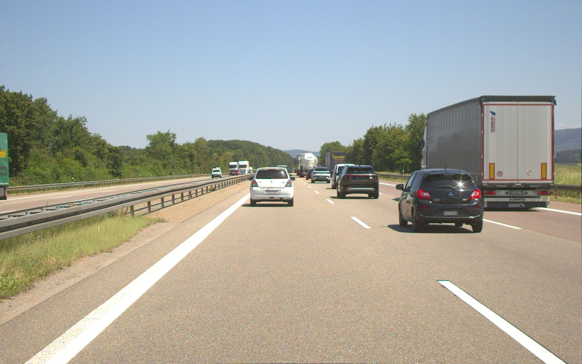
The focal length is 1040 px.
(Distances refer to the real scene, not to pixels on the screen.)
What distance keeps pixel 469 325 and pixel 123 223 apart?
49.6 feet

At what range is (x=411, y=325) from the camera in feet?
33.0

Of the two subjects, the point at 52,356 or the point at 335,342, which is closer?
the point at 52,356

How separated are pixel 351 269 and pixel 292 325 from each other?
567 cm

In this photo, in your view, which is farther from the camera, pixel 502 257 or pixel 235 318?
pixel 502 257

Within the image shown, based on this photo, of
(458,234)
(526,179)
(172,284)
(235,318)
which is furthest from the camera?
(526,179)

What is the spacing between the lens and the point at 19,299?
12008 mm

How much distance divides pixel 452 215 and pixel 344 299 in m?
11.2

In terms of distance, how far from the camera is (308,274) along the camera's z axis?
581 inches

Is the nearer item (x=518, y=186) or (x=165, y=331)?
(x=165, y=331)

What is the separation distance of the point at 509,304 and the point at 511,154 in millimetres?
24151

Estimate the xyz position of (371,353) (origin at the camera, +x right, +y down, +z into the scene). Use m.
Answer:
(0.68, 1.43, 8.52)

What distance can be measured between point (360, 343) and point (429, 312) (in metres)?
2.13

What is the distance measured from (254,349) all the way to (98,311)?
2778 millimetres

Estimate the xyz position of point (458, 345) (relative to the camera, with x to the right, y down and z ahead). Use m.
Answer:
(1.46, 1.42, 8.92)

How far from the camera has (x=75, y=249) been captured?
17.0 m

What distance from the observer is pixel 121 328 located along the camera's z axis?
9781mm

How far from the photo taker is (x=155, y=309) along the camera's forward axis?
1105cm

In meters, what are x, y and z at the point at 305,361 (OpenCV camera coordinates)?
(0.13, 1.43, 8.18)

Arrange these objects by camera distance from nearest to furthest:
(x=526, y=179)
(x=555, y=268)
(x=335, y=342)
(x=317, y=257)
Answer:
(x=335, y=342), (x=555, y=268), (x=317, y=257), (x=526, y=179)

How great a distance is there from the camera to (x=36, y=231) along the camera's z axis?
17.4 meters

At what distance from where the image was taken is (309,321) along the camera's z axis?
33.7ft

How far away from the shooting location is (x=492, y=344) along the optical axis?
9002 millimetres
